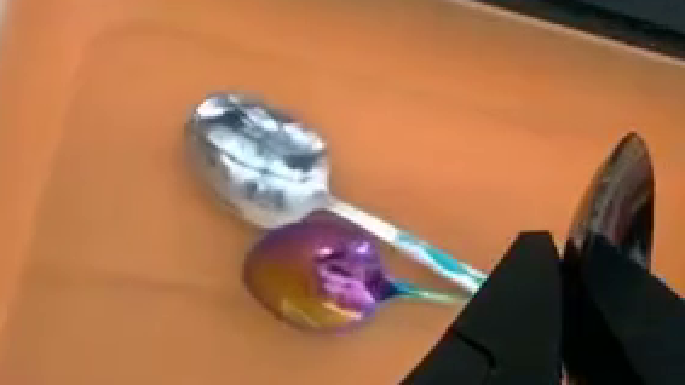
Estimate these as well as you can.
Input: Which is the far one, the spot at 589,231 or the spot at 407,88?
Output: spot at 407,88
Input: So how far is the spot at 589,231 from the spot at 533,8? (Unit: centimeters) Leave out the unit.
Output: 19.5
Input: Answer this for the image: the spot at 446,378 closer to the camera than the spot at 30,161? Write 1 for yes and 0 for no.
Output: 1
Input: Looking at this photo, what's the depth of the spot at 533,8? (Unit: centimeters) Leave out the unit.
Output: 27.7
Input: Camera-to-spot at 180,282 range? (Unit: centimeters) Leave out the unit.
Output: 25.9
